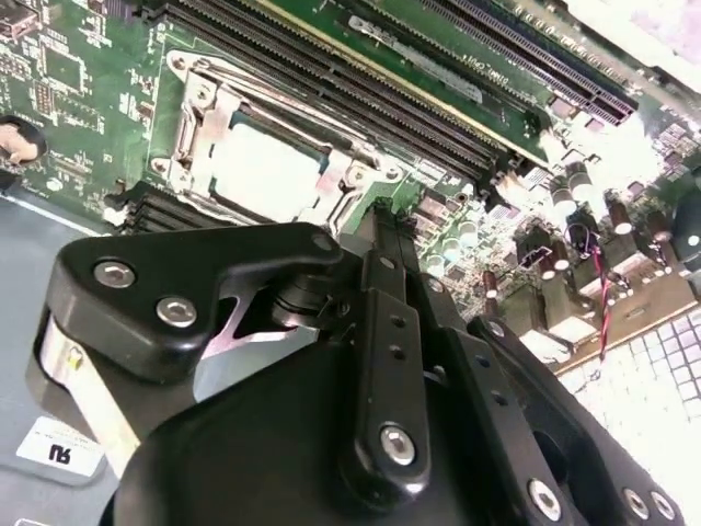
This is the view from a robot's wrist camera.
How far would I have to move to get from the cpu at <264, 169> to the surface at <423, 499> in a straight line?
A. 3.8 centimeters B. 15.0 centimeters C. 7.5 centimeters
Answer: B
How far would I have to move to get from the surface at <528, 32> to the surface at <119, 263> in a straight line?
A. 20.2 centimeters B. 13.1 centimeters
Answer: B
How far would I have to move to get from the surface at <428, 283> to the surface at <333, 164> in a straight line?
A. 7.5 centimeters B. 16.3 centimeters
Answer: A
How far would I have to move to get from the surface at <408, 511> to the surface at <183, 233> in a straight line?
A. 3.7 centimeters B. 1.9 centimeters C. 6.9 centimeters D. 1.0 centimeters
Answer: C
Where along the depth axis is the cpu at <264, 169>, counting from the camera?
A. 11.1 centimeters B. 18.5 centimeters C. 52.2 centimeters D. 31.1 centimeters
Answer: B
Let me know the depth of the surface at <423, 499>.
A. 11.6 centimeters B. 6.4 centimeters
Answer: B
6 centimeters: is the surface at <428, 283> farther than that from the camera?
A. Yes B. No
Answer: A
Which lies at a shorter distance from the camera: the surface at <408, 511> or the surface at <183, 233>?
A. the surface at <183, 233> B. the surface at <408, 511>
Answer: B
